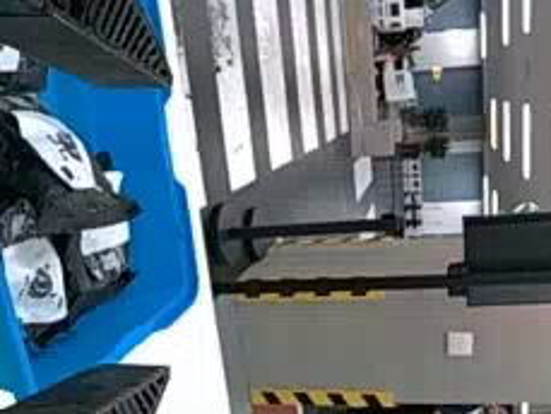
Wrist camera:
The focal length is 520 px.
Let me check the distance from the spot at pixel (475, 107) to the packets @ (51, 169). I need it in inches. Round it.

The direct distance between the spot at pixel (475, 107) and the packets @ (51, 169) works out to 484 inches.

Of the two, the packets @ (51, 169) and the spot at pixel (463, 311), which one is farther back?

Measured from the camera, the farther of the packets @ (51, 169) and the spot at pixel (463, 311) is the spot at pixel (463, 311).

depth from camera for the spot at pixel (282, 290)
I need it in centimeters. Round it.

The distance between the lens and the spot at pixel (282, 290) is 189 centimeters.

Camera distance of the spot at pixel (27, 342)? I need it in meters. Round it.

Looking through the camera, the spot at pixel (27, 342) is about 0.41 meters away.

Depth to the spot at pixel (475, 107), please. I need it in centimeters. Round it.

The spot at pixel (475, 107) appears at a camera distance of 1148 centimeters.

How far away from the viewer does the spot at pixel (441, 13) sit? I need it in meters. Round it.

The spot at pixel (441, 13) has a depth from the camera of 11.40 meters.

